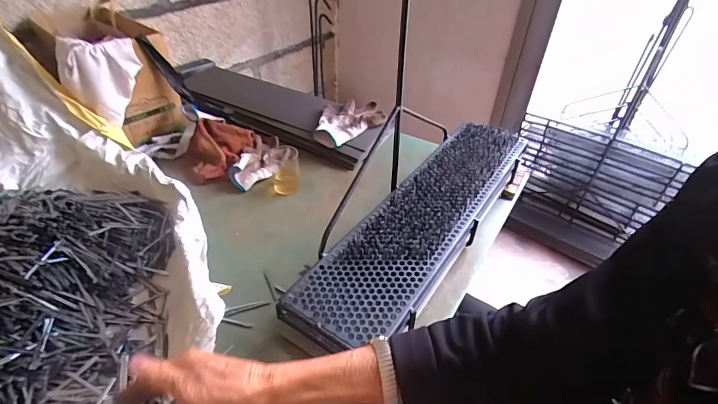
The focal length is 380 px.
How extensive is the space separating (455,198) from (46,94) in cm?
79.7

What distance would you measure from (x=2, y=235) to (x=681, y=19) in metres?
1.863

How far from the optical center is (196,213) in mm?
677

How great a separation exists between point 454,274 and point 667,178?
1.189 meters

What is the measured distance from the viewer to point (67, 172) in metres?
0.733

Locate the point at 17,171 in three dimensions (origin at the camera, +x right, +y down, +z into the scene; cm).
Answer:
(-63.4, -5.7, 70.4)

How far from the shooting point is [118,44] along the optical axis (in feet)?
2.436

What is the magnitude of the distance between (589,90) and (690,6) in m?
0.474

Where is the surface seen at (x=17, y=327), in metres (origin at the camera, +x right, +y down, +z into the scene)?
(-0.440, 0.162, 0.489)

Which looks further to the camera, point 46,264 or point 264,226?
point 264,226

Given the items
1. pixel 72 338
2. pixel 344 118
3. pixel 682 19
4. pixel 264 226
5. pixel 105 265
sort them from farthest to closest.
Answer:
1. pixel 682 19
2. pixel 344 118
3. pixel 264 226
4. pixel 105 265
5. pixel 72 338

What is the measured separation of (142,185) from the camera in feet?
2.375

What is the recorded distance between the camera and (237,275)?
59.6 centimetres

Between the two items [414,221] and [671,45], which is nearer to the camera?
[414,221]

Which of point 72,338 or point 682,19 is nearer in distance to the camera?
point 72,338

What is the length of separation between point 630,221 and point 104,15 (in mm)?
1798

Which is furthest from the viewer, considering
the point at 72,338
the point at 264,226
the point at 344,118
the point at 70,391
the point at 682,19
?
the point at 682,19

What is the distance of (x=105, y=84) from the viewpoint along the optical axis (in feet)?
2.479

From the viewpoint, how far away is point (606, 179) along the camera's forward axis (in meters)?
1.411

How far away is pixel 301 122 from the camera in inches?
39.25

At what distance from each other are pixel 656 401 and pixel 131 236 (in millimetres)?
692

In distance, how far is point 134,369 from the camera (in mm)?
346

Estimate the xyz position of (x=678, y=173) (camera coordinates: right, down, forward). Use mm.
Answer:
(1091, -96, 1296)
